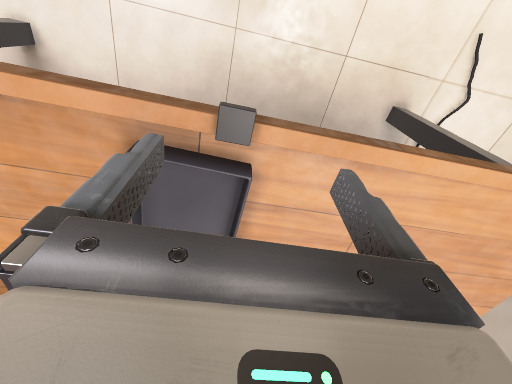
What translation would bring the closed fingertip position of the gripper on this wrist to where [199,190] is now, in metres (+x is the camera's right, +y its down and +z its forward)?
(-0.097, 0.014, 0.258)

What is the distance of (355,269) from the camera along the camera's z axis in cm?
6.7

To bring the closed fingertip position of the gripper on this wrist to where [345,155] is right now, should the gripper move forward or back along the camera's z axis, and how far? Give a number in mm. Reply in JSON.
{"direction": "forward", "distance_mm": 218}

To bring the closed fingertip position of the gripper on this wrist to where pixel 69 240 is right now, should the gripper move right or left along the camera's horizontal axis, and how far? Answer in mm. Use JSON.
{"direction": "left", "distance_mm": 42}

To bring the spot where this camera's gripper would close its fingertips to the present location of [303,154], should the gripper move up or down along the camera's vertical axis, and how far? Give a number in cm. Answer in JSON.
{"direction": "up", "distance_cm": 4.4}

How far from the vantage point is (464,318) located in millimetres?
61

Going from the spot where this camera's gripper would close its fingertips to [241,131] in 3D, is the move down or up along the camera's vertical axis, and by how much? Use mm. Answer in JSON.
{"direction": "up", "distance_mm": 67}

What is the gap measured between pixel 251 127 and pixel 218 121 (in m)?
0.04

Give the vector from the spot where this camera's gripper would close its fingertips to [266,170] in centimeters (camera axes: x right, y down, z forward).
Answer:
(1.9, -1.9, 24.4)

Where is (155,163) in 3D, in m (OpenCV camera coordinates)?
(-0.055, -0.015, 0.128)

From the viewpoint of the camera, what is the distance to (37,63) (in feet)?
3.08

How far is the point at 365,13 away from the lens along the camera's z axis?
2.867 ft

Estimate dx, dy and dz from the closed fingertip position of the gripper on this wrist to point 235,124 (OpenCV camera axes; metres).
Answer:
(-0.026, -0.075, 0.167)

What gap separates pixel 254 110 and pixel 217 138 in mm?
64

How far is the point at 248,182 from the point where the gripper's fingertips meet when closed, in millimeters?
204

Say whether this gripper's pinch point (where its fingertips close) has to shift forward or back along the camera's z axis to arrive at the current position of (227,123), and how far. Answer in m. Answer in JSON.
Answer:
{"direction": "forward", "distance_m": 0.166}

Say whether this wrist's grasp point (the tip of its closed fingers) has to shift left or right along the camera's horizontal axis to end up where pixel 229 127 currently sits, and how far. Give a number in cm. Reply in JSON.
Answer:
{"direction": "left", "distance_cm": 3.5}

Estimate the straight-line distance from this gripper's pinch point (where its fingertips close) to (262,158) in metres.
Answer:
0.23

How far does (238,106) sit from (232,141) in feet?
0.16

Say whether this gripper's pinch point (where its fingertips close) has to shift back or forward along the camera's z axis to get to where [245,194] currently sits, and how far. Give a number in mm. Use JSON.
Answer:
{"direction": "forward", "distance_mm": 216}
